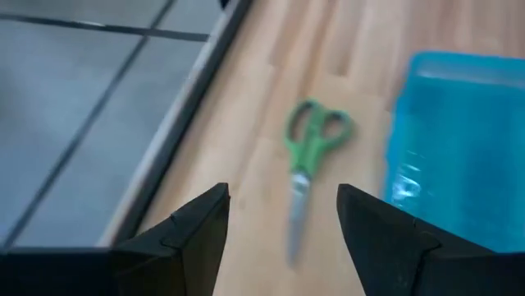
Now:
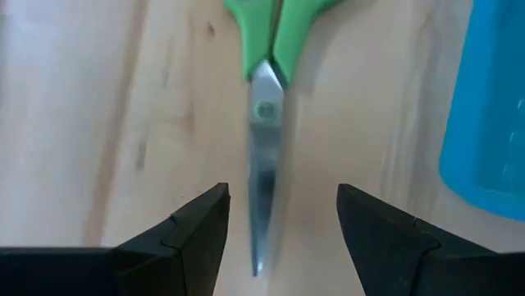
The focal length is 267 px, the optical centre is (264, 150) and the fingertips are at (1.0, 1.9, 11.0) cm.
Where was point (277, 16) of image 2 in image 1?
[307, 150]
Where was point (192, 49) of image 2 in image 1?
[271, 162]
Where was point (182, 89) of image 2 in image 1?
[264, 178]
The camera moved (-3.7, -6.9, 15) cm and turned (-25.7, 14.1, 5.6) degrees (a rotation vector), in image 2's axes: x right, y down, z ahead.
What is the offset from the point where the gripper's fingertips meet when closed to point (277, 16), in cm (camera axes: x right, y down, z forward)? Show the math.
Match in image 1: (307, 150)
Lens distortion: small
Without the rotation = (307, 150) rotated by (25.7, -14.1, -5.6) degrees = (234, 20)
Disparity in x = 234 - 277 = -43 px
Pixels from centre = 234 - 264 = -30 px
Depth = (focal length * move right - pixels from centre * move ahead) / disparity = (267 * (-3.7) - (-30) * 15) / (-43) = (-987.9 - (-450)) / (-43) = -537.9 / (-43) = 12.5 cm
Right of the camera = (x - centre x) * depth / focal length = (277 - 264) * 12.5 / 267 = 0.6 cm
Down from the camera = (y - centre y) * depth / focal length = (16 - 150) * 12.5 / 267 = -6.3 cm
Offset = (right, down, depth) - fingertips = (0.6, -6.3, 12.5) - (1.0, 1.9, 11.0) = (-0.4, -8.2, 1.5) cm
Between the fingers? no
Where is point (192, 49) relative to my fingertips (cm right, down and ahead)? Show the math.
Match in image 1: (271, 162)
Lens distortion: small, but the shift is too small to rely on once the turn is undone
Estimated depth: about 13.2 cm
Right of the camera = (x - centre x) * depth / focal length = (192 - 264) * 13.2 / 267 = -3.6 cm
Down from the camera = (y - centre y) * depth / focal length = (49 - 150) * 13.2 / 267 = -5.0 cm
Offset = (right, down, depth) - fingertips = (-3.6, -5.0, 13.2) - (1.0, 1.9, 11.0) = (-4.6, -6.9, 2.2) cm
Between the fingers? no
